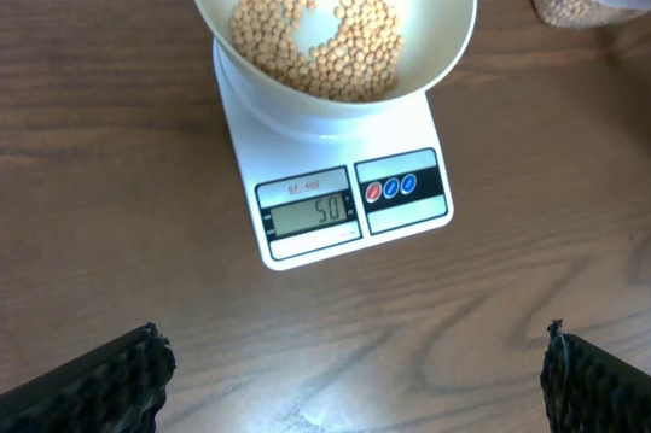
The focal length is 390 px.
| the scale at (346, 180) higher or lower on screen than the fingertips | higher |
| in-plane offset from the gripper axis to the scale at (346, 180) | left: 0.4 inches / down: 1.2 inches |
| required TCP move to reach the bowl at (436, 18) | right: 2.0 inches / up: 3.0 inches / forward: 8.6 inches |
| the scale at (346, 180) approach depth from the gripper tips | 7.8 inches |
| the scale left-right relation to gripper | left |
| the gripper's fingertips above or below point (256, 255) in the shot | below |
